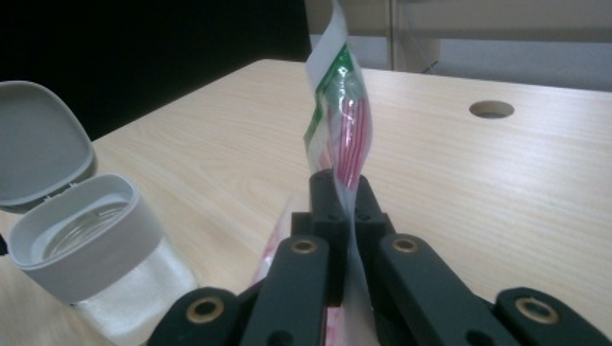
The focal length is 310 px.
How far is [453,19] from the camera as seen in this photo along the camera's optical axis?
1.47 meters

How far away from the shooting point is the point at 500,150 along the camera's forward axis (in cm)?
32.7

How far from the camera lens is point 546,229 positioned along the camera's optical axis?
0.24m

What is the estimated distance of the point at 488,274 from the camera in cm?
22.3

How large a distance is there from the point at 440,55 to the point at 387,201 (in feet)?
6.58

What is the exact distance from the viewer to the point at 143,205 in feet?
0.67

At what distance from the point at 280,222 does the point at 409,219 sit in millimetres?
118

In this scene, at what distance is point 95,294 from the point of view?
0.19 meters

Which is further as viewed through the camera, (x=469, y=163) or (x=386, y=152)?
(x=386, y=152)

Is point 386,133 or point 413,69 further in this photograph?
point 413,69

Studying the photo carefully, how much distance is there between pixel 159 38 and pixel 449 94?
933 mm

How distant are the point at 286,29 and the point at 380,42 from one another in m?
0.66

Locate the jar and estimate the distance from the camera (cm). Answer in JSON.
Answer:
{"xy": [93, 238], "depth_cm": 17.5}

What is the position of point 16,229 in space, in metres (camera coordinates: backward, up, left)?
(-0.198, -0.036, 0.183)

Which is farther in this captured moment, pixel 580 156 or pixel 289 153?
pixel 289 153

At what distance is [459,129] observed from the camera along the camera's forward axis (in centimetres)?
37.3

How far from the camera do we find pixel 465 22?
1449 millimetres

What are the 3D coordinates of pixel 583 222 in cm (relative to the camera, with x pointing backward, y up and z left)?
(-24.2, -3.9, -21.6)
